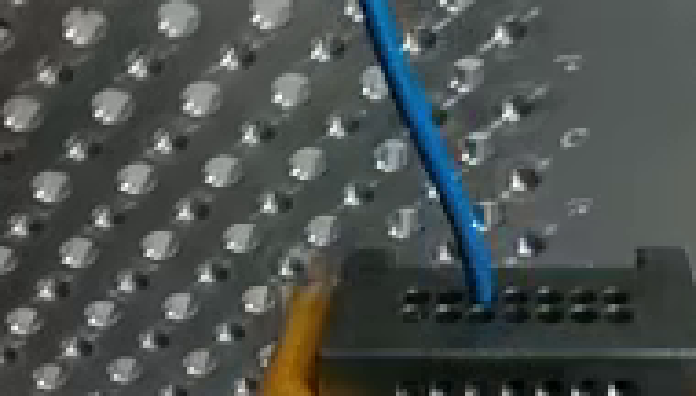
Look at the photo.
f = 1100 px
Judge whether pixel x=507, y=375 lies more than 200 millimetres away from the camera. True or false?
false
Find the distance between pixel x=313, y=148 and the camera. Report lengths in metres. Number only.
0.258
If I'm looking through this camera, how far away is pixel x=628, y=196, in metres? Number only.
0.259
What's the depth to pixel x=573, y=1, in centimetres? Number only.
23.1
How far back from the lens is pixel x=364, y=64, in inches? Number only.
9.6
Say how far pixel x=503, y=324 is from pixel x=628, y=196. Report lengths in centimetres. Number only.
15.4
